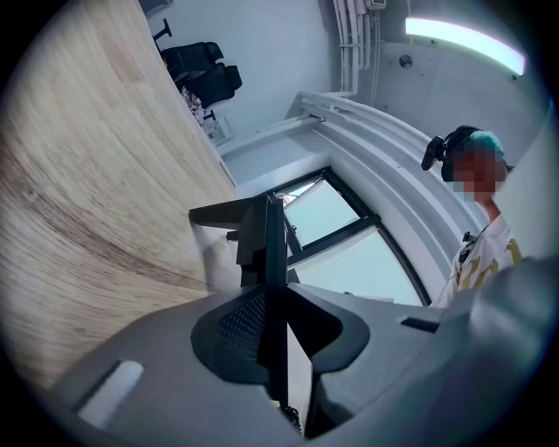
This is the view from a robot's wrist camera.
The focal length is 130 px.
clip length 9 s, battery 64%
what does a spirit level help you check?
it helps you check whether a surface is perfectly horizontal or vertical.
Can you tell me whether pixel x=176, y=209 or pixel x=366, y=182 is closer to the camera?
Pixel x=176, y=209
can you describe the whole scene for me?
it's a tilted fisheye view of a room, with a grey and black gripper across the bottom and a light wood surface on the left. there's a dark-framed window in the middle, pipes along the white wall and a bright light up top. a person with a blurred-out face and something dark on their head is at the right.
What's the camera's distance to the point seen at x=272, y=263?
9.9 centimeters
Which has the lower depth value, pixel x=221, y=176 or pixel x=259, y=151?
Pixel x=221, y=176
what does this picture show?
a wide, tilted view past a grey and black gripper, showing a wood-grain surface, a window and someone off to the right.
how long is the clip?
9 s
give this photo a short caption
gripper's fisheye view of a room
